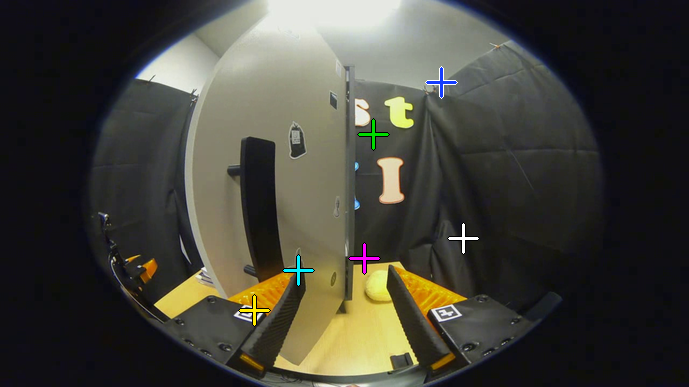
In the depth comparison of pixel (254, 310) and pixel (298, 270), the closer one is pixel (254, 310).
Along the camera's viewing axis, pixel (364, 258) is 996 millimetres out.
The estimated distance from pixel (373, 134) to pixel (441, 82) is 671 millimetres.
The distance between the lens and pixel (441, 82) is 739 millimetres.
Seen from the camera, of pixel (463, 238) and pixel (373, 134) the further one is pixel (373, 134).
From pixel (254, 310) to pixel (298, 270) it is 77 millimetres.
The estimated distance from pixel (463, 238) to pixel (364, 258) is 607 millimetres.
